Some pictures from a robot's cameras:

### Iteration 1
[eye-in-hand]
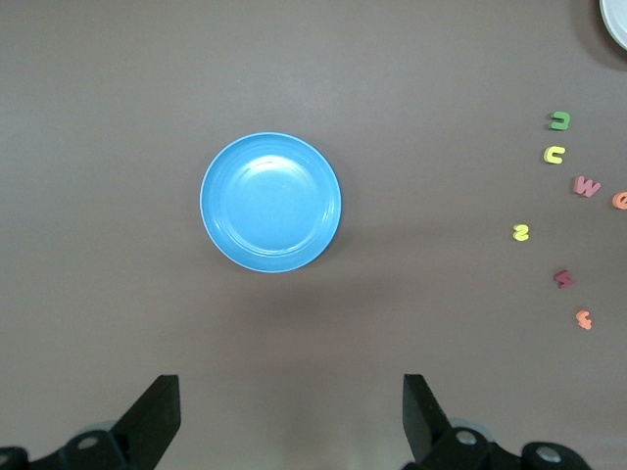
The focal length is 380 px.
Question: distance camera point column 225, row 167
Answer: 531 mm.

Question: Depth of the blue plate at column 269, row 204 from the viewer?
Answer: 547 mm.

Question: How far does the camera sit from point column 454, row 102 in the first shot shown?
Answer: 528 mm.


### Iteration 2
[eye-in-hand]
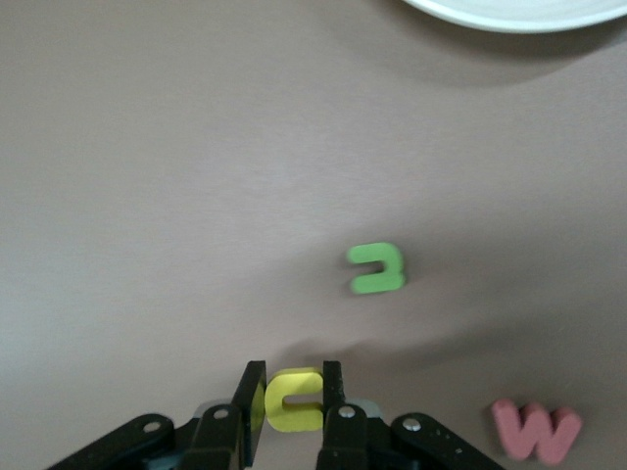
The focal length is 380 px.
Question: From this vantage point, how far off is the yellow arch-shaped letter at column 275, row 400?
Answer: 146 mm.


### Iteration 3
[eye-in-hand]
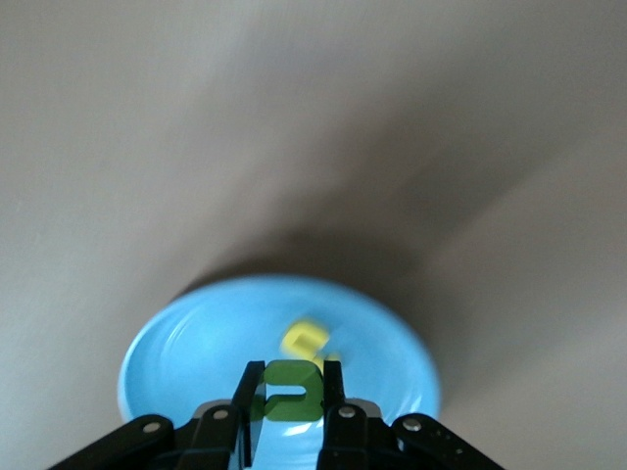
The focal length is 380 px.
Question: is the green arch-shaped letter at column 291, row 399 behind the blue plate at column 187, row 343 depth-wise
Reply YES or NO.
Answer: NO.

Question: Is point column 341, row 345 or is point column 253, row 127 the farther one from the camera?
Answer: Point column 341, row 345.

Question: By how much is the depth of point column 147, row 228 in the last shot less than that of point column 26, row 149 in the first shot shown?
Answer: 326 mm.


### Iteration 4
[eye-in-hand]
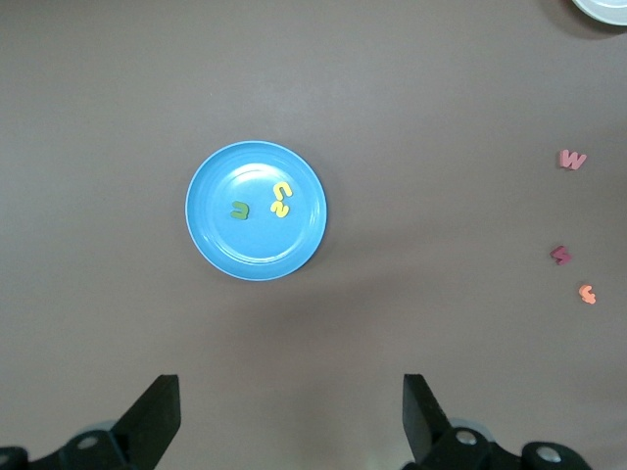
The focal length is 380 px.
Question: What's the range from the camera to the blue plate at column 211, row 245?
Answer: 547 mm.

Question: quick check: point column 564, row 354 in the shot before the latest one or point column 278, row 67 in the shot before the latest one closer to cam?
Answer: Point column 278, row 67 in the shot before the latest one.

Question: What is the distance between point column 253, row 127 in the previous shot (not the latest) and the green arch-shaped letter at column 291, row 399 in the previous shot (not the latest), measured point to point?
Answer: 124 mm.


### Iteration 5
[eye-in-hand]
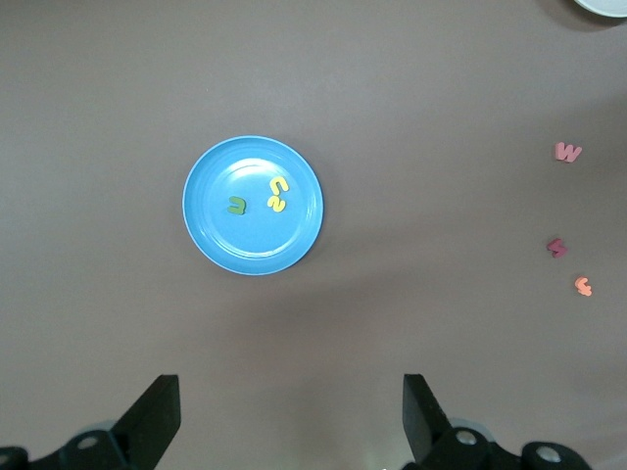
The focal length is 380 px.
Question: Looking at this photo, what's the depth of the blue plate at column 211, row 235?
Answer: 552 mm.

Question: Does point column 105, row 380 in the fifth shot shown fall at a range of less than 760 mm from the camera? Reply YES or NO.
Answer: YES.

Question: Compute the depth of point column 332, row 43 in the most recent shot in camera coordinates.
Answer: 516 mm.

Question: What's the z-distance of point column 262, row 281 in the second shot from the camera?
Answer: 194 mm.

